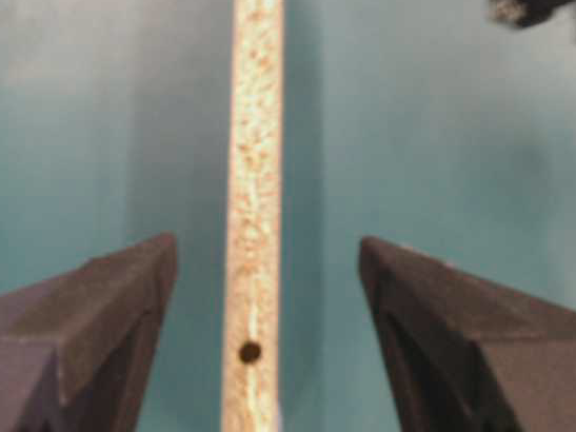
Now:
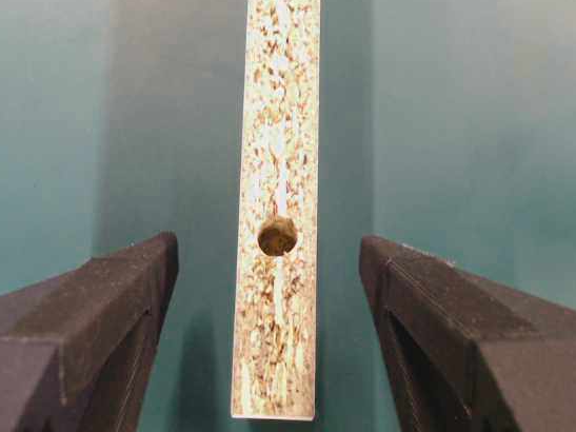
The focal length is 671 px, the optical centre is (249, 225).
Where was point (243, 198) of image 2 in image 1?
[227, 326]
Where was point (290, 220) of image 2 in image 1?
[259, 342]
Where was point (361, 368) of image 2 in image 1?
out of view
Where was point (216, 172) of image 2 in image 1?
[207, 285]
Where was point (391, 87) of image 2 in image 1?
[336, 218]
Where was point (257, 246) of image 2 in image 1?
[237, 360]
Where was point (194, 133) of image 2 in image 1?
[190, 255]
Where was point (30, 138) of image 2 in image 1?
[67, 260]
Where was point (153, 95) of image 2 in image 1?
[159, 226]
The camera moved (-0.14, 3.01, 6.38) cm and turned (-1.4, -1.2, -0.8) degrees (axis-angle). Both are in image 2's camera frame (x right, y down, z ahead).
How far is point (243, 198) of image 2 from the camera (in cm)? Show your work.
Same point in image 1: (227, 326)
Lens distortion: small
Without the rotation = (227, 326) rotated by (1.4, 1.2, 0.8) degrees = (240, 309)
Disparity in y = 309 - 198 = 111 px
Pixels from centre = 309 - 225 = 84 px
Depth = (focal length * move down - pixels from centre * move ahead) / disparity = (671 * 3.01 - 84 * 6.38) / 111 = (2019.71 - 535.92) / 111 = 1483.79 / 111 = 13.4 cm
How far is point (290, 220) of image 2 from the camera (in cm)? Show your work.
Same point in image 1: (259, 342)
Lens distortion: small
Without the rotation = (259, 342) rotated by (1.4, 1.2, 0.8) degrees = (271, 325)
Disparity in y = 325 - 220 = 105 px
Pixels from centre = 325 - 225 = 100 px
Depth = (focal length * move down - pixels from centre * move ahead) / disparity = (671 * 3.01 - 100 * 6.38) / 105 = (2019.71 - 638) / 105 = 1381.71 / 105 = 13.2 cm
